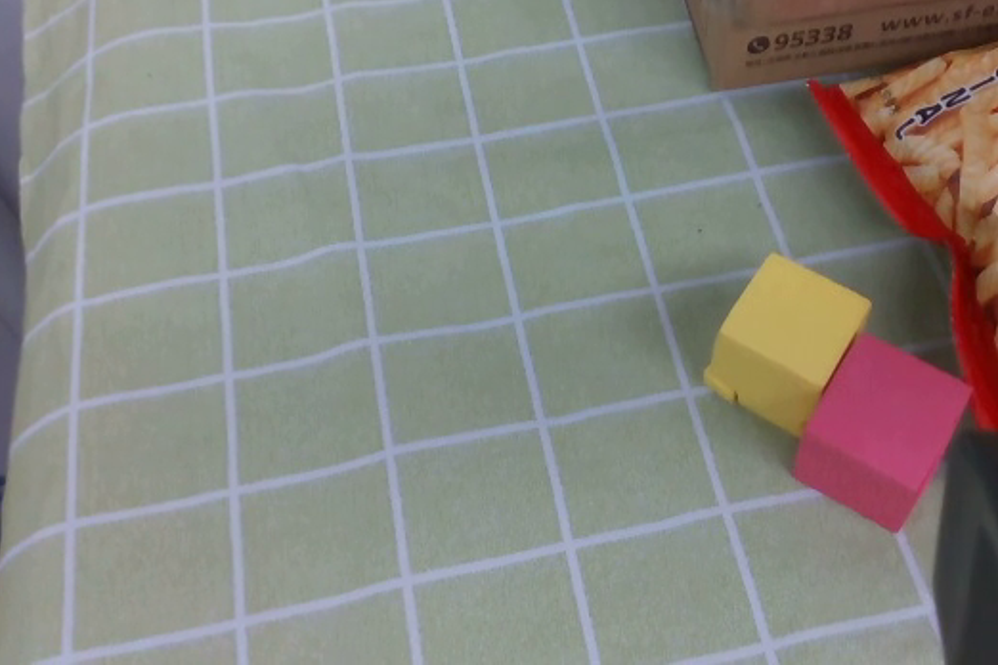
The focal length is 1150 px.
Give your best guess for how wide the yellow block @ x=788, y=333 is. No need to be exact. 34 millimetres
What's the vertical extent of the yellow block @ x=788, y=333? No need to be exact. 35 millimetres
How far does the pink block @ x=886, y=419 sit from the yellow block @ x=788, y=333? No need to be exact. 37 millimetres
